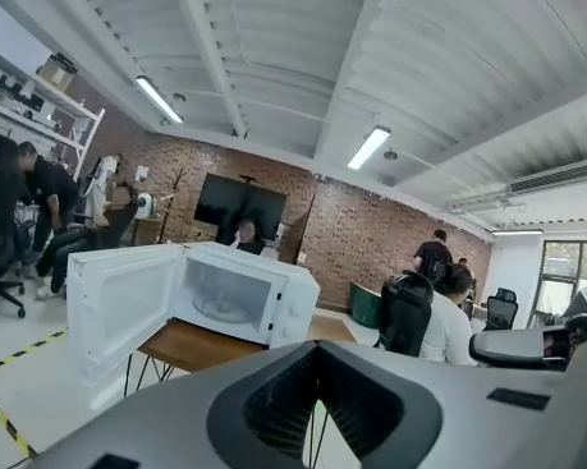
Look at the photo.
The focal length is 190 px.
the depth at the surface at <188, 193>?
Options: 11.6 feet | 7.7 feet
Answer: 11.6 feet
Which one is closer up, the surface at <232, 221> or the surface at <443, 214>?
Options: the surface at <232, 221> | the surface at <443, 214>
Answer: the surface at <232, 221>
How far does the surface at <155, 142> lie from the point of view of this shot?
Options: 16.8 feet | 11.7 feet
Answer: 11.7 feet
